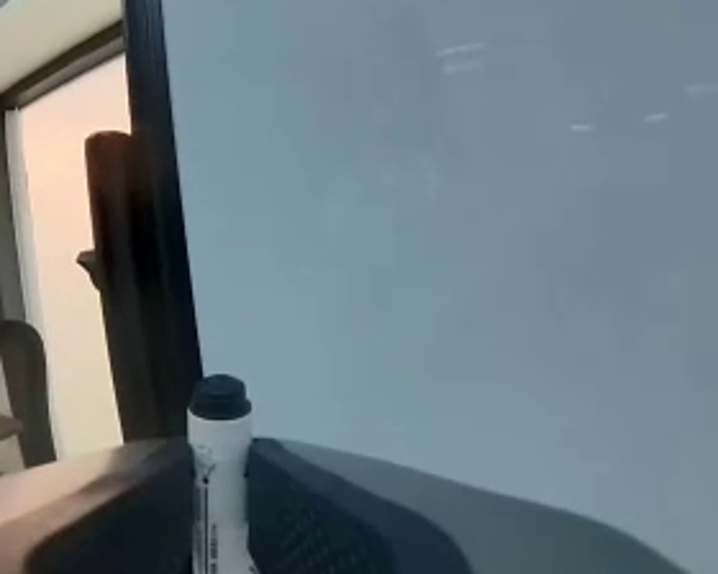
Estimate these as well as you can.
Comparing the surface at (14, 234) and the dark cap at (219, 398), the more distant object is the surface at (14, 234).
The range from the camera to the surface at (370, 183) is 12.3 cm.
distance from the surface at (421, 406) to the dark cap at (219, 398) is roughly 6.8 cm
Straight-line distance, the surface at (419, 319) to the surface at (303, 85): 8.5 cm.
